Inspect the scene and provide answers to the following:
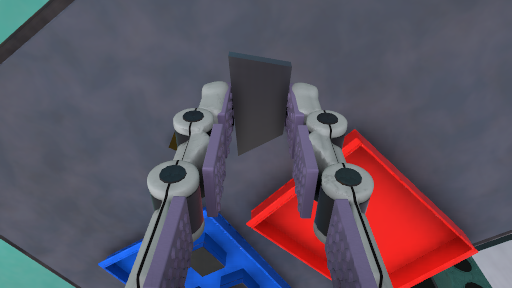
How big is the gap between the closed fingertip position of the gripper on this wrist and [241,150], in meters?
0.027

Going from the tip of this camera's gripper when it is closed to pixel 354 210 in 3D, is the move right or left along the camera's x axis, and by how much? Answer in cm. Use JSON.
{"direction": "right", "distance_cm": 2.4}

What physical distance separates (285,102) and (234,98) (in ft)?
0.075

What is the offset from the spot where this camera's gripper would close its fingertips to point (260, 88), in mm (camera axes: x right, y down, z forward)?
(0, -17, 5)

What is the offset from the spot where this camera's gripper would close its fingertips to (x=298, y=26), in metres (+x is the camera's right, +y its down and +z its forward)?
(0.038, -0.102, 0.169)

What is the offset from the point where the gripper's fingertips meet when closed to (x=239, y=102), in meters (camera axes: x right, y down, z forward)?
(-0.009, -0.011, 0.009)

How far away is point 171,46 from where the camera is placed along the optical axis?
0.319 m

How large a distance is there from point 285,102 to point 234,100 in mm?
23

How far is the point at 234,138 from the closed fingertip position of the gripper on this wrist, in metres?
0.236

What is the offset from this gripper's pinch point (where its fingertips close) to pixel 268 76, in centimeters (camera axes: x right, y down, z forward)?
(0.4, -2.1, 0.2)

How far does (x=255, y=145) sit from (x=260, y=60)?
42 mm

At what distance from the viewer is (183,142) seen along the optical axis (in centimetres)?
12.1

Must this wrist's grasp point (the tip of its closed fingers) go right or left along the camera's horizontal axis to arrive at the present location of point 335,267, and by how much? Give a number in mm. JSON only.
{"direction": "right", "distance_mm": 19}

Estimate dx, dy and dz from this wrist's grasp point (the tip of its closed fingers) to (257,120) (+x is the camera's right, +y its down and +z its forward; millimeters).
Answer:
(-1, -3, 14)

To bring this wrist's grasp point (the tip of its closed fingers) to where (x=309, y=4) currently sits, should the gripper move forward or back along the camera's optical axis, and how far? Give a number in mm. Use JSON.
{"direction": "forward", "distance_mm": 158}

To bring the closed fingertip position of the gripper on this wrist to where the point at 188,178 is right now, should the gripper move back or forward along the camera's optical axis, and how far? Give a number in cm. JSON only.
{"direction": "back", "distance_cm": 4.5}

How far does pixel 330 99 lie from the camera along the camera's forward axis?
0.348 meters

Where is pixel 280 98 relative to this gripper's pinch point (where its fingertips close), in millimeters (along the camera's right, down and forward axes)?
(9, -13, 8)

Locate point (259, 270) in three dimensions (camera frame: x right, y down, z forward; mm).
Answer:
(5, 189, 496)

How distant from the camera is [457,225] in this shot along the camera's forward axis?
44.8 cm
